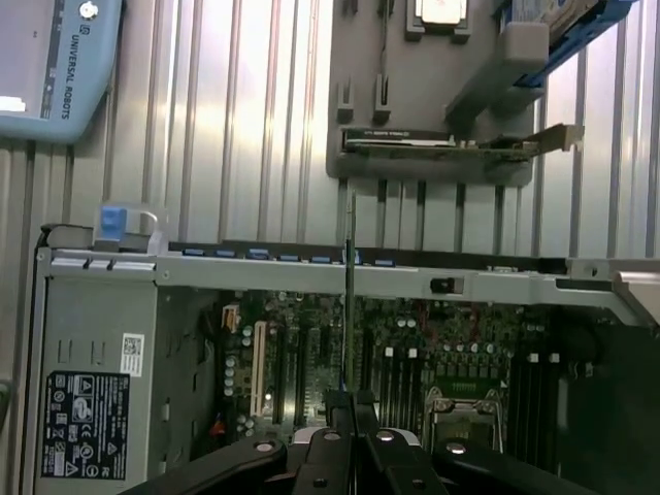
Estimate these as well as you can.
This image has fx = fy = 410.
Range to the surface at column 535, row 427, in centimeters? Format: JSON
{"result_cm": 38.8}
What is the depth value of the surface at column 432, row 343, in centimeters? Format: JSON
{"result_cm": 39.2}
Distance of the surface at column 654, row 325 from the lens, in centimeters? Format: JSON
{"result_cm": 25.1}
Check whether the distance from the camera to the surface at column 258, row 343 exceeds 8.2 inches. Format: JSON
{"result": true}
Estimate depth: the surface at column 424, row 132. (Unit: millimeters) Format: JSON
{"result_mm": 331}
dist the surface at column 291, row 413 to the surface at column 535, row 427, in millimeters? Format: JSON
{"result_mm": 236}
